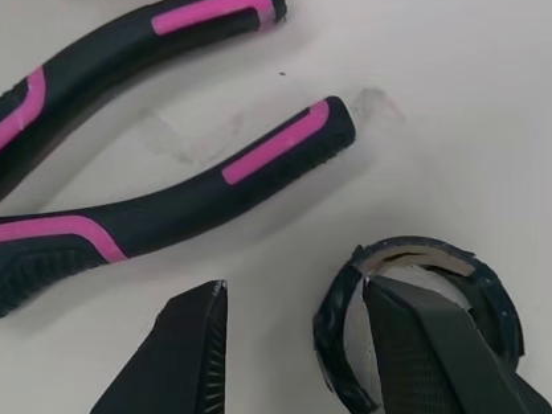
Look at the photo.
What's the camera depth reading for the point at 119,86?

Roughly 0.137m

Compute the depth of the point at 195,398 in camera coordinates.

Roughly 0.061m

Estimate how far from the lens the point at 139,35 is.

Roughly 0.122m

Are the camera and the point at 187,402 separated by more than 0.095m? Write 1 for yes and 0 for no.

0

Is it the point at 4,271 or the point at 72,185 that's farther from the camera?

The point at 72,185

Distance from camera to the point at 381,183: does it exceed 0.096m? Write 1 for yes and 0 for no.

1

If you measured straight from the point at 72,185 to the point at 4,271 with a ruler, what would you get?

Roughly 0.030m

